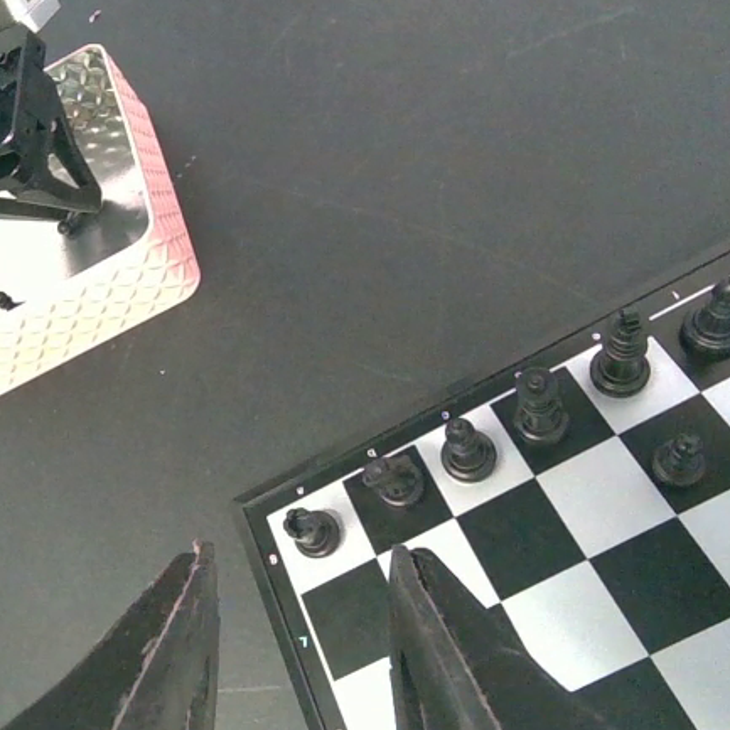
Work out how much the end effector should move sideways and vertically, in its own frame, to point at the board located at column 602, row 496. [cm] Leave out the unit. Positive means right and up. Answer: (10.3, -6.7)
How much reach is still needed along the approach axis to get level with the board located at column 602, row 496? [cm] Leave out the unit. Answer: 10.9
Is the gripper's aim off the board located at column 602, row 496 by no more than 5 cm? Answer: No
